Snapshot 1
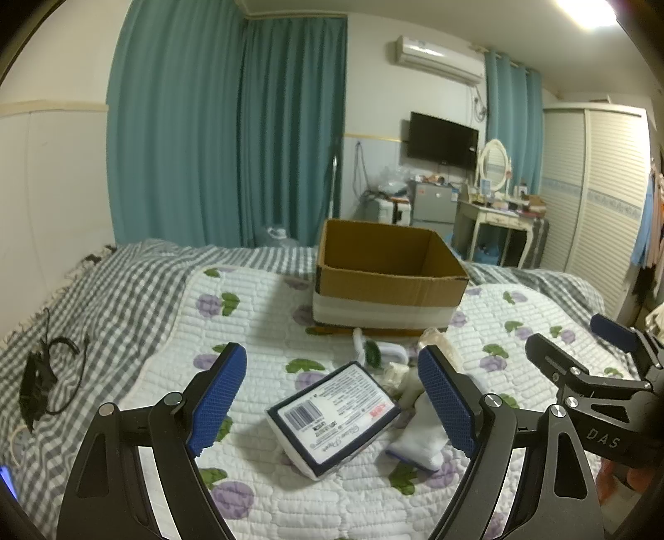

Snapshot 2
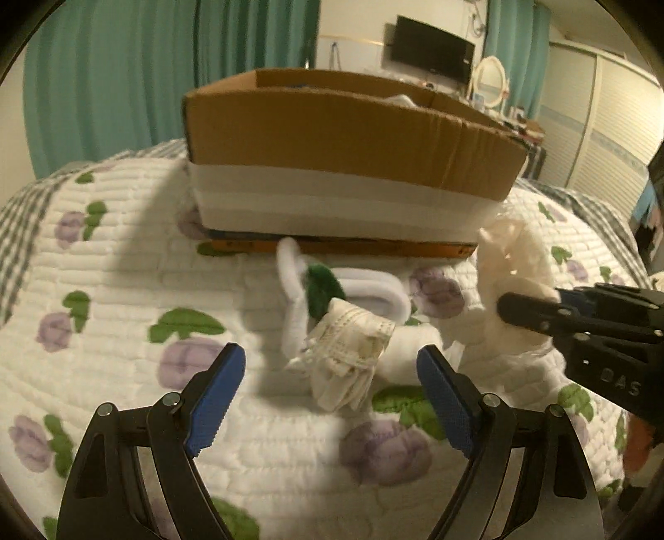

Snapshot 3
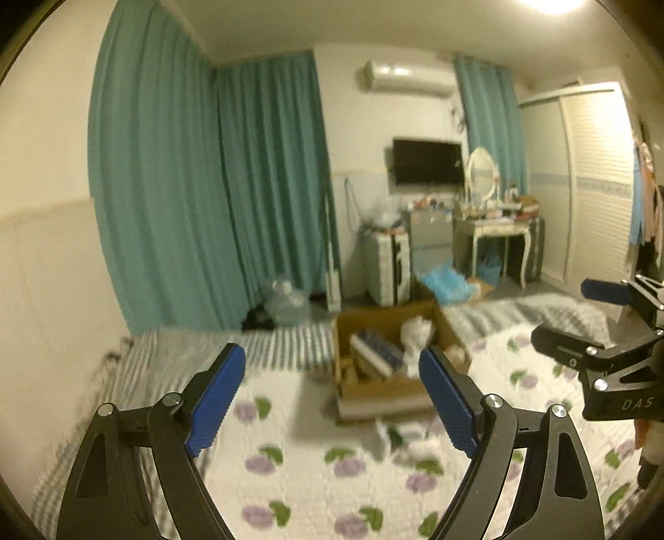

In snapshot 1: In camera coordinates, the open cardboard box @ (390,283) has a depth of 32 cm.
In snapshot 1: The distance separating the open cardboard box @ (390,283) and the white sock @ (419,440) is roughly 19 cm.
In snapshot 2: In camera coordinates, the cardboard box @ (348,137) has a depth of 11 cm.
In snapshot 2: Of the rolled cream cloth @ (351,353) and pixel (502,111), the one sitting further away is pixel (502,111).
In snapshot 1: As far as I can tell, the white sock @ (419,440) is 20 cm from the camera.
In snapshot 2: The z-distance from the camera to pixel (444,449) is 11 cm.
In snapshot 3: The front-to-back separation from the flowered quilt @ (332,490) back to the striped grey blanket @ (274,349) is 29 cm.
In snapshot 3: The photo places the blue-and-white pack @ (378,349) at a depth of 42 cm.
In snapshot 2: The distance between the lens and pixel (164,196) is 19 cm.
